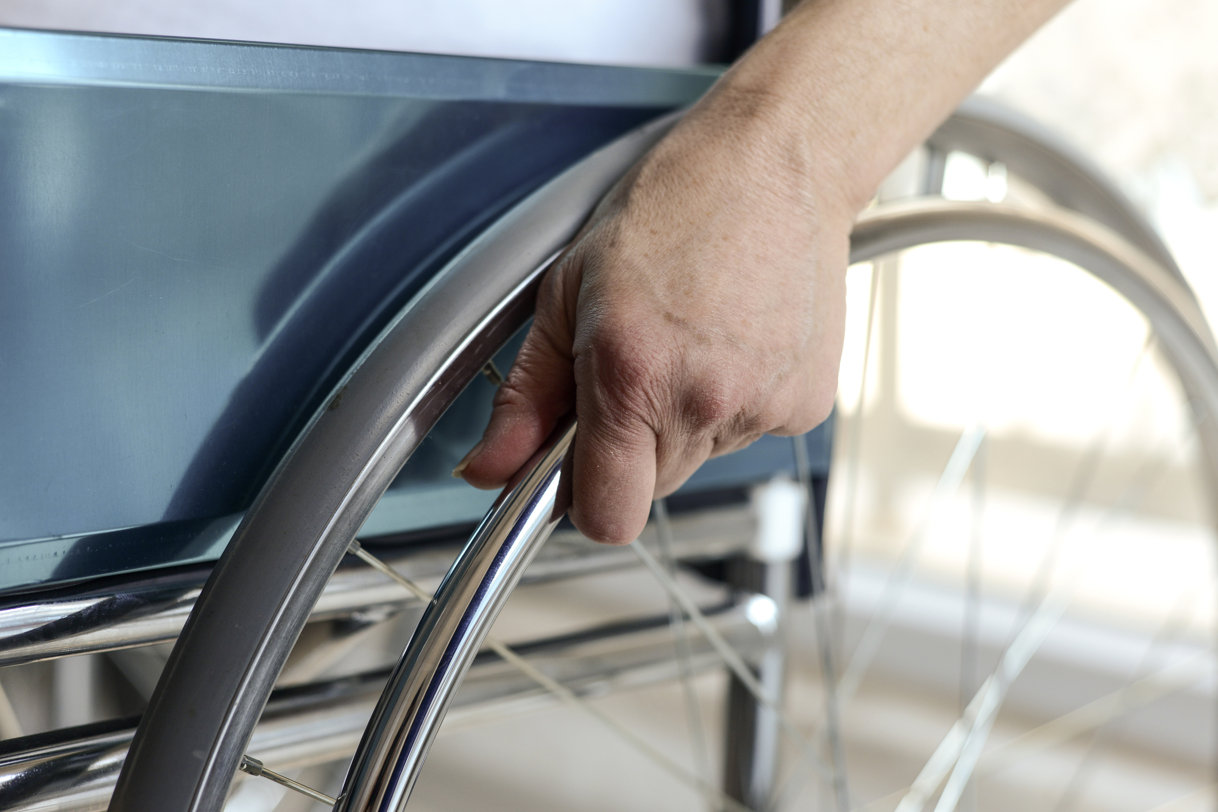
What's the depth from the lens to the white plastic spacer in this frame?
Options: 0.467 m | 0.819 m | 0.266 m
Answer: 0.467 m
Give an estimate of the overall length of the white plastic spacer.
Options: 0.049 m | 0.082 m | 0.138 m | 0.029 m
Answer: 0.029 m
